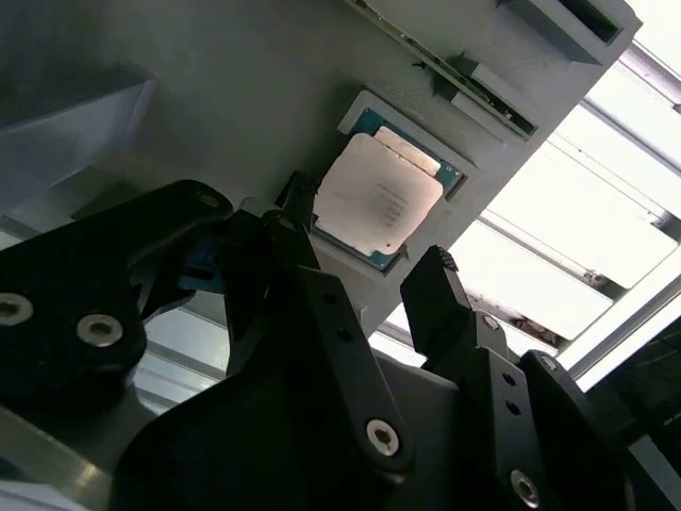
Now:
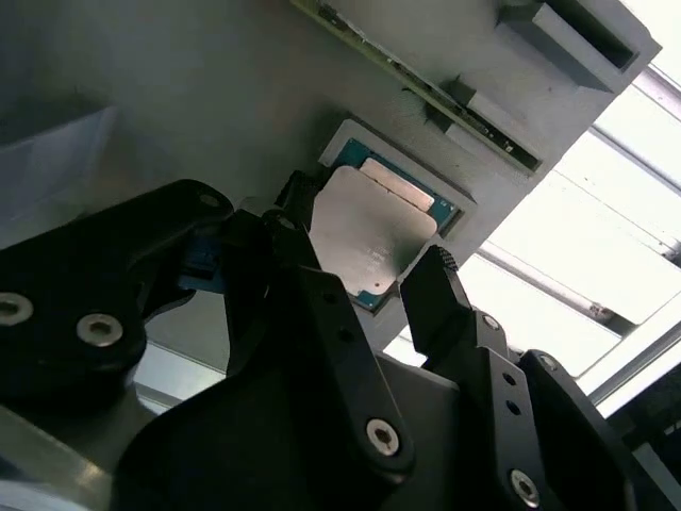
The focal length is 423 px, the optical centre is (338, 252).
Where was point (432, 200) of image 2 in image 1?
[439, 166]
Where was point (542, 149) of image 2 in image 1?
[538, 116]
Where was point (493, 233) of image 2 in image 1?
[492, 201]
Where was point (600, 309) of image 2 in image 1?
[594, 276]
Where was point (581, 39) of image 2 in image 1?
[572, 16]
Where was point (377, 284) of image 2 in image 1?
[388, 245]
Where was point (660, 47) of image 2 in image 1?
[641, 23]
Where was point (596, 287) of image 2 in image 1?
[589, 254]
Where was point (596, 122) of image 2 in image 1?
[588, 96]
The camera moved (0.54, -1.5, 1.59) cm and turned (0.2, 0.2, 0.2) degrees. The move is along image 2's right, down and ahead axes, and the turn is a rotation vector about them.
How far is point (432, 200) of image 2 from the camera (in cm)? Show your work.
Same point in image 1: (439, 166)
Lens distortion: small
Without the rotation = (439, 166) rotated by (-0.2, -0.2, -0.2) degrees = (437, 167)
Parallax in y = 167 − 200 = -33 px
Pixels from centre = 167 − 252 = -85 px
Depth = (focal length × move down − pixels from centre × move ahead) ÷ parallax = (423 × (-1.5) − (-85) × 1.59) ÷ (-33) = (-634.5 − (-135.15)) ÷ (-33) = -499.35 ÷ (-33) = 15.1 cm
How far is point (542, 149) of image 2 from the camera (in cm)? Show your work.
Same point in image 1: (538, 116)
Lens distortion: small
Without the rotation = (538, 116) rotated by (-0.2, -0.2, -0.2) degrees = (536, 117)
Parallax in y = 117 − 149 = -32 px
Pixels from centre = 117 − 252 = -135 px
Depth = (focal length × move down − pixels from centre × move ahead) ÷ parallax = (423 × (-1.5) − (-135) × 1.59) ÷ (-32) = (-634.5 − (-214.65)) ÷ (-32) = -419.85 ÷ (-32) = 13.1 cm
